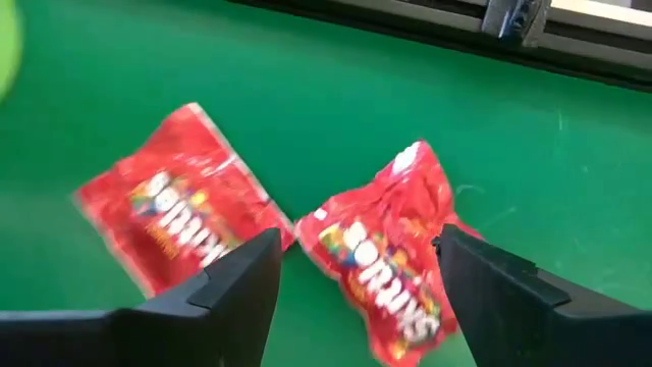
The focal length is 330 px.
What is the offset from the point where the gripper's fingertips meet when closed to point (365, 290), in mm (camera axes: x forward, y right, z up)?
(27, 3, -25)

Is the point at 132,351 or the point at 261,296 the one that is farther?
the point at 261,296

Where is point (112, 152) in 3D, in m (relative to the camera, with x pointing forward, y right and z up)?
(0.162, -0.109, 0.016)

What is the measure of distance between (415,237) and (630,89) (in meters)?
0.13

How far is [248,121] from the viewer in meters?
0.16

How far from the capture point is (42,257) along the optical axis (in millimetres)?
157

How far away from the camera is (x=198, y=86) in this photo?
0.17 metres

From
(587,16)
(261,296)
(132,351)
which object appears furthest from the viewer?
(587,16)

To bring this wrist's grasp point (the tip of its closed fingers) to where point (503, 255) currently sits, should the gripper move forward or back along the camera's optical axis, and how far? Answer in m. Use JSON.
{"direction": "back", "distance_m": 0.027}

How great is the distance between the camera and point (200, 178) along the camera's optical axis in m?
0.15

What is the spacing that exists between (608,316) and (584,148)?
0.434 feet

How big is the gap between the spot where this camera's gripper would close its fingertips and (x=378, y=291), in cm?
3.7

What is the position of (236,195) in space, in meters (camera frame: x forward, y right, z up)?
(0.151, -0.044, -0.005)

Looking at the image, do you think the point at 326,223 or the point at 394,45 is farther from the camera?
the point at 394,45

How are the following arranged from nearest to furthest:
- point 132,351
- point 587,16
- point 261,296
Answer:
point 132,351
point 261,296
point 587,16

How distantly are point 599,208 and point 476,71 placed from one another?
84 millimetres

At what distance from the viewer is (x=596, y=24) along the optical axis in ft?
0.47

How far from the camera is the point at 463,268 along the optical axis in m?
0.09

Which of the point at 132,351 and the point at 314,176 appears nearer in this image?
the point at 132,351

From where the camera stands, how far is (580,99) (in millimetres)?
156

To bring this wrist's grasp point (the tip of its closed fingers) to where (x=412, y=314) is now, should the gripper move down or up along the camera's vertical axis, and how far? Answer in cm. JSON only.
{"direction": "down", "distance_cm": 3.5}

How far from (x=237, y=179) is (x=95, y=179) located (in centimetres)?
7.1

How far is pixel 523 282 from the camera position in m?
0.07

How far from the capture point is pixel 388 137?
0.16m

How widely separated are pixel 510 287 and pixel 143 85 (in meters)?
0.18

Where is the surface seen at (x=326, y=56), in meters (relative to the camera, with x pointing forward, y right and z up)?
(0.164, -0.003, 0.063)

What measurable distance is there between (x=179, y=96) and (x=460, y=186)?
0.14 m
